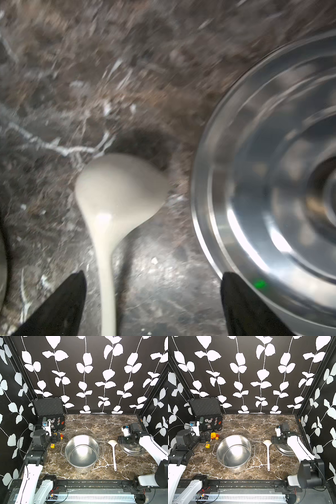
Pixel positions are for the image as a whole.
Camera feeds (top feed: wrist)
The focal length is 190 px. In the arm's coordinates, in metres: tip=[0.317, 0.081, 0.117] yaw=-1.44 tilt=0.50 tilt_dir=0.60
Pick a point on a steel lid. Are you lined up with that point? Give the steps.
Steel lid: at (321, 174)
Where the gripper would land: (176, 221)
Offset right in the image ~ 0.121 m
Offset up in the image ~ 0.049 m
Image right, in the arm's axes = (cos(yaw), sin(yaw)) = (cos(-1.44), sin(-1.44)) = (0.130, -0.991)
Image up, in the arm's axes = (-sin(yaw), cos(yaw)) = (0.991, 0.130)
Move = offset right * image right + offset up * image up = 0.121 * (0.130, -0.991) + 0.049 * (0.991, 0.130) = (0.064, -0.114) m
New position = tip + move = (0.317, 0.081) + (0.064, -0.114) = (0.381, -0.033) m
Distance to move = sqrt(0.064**2 + (-0.114)**2) = 0.131 m
Lined up (within 0.02 m)? 0.131 >= 0.02, so no
